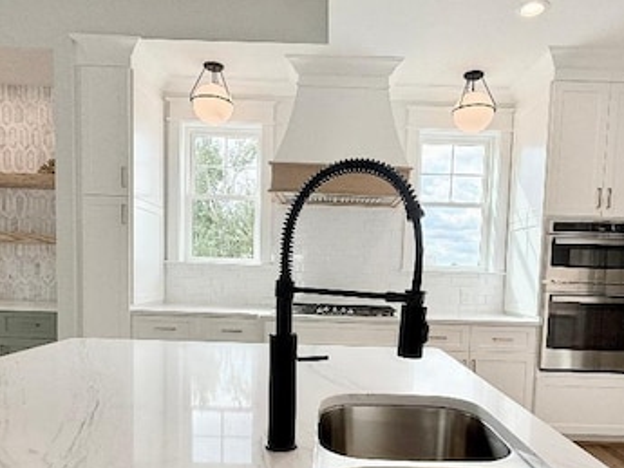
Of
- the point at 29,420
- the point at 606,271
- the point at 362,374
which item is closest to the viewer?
the point at 29,420

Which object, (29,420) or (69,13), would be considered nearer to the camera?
(29,420)

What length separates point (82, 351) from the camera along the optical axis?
5.17 ft

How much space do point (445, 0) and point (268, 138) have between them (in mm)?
1748

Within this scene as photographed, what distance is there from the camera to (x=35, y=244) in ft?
14.2

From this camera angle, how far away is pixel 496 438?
3.16ft

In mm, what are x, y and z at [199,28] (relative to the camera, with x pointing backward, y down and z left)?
(-3627, -1322, 728)

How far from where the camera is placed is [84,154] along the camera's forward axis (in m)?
3.54

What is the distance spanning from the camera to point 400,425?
1.15 m

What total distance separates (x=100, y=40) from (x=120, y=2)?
1.00 feet

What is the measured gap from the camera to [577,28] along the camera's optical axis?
3.13m

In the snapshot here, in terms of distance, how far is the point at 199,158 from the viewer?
14.1 ft

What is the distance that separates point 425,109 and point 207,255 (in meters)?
2.11

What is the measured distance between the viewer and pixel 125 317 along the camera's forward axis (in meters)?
3.47

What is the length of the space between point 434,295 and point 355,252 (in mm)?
746

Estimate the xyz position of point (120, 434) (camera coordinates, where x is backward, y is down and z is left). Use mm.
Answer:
(-830, 339, 320)

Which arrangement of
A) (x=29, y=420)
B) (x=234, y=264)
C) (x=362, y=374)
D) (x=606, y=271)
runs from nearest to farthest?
(x=29, y=420) → (x=362, y=374) → (x=606, y=271) → (x=234, y=264)

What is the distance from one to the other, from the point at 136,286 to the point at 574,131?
3135mm

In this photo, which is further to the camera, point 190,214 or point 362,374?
point 190,214

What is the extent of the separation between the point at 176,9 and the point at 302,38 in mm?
850

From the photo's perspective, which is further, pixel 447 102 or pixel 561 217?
pixel 447 102

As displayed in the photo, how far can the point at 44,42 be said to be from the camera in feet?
11.9

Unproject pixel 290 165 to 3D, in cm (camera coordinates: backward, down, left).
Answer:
(-357, -44, 14)
